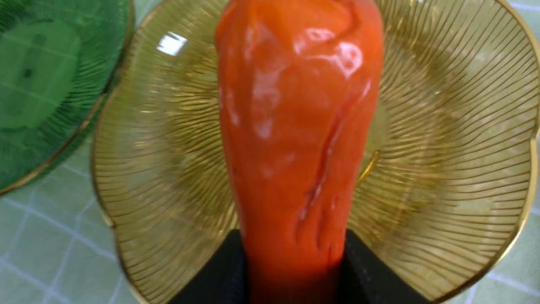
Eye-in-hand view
Checking the point at [326, 86] against the point at [132, 232], the one with less depth is the point at [326, 86].
The z-distance from the camera to the point at [101, 82] is 26.9 centimetres.
The camera is separated from the point at [135, 185] by 24.2 centimetres.
From where the picture was taken, the point at [423, 162] is about 22.6 centimetres away.
Of the two, the point at [501, 252] and the point at [511, 97], the one nearest the camera is the point at [501, 252].
Measured in 3D, the distance from the point at [423, 162] to the point at [511, 97] is 5.6 centimetres.
